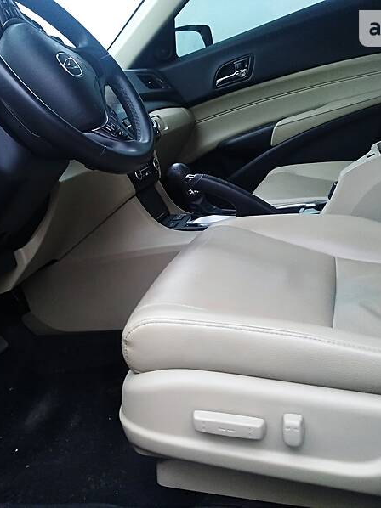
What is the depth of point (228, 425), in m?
0.533
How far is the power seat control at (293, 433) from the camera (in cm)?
51.3
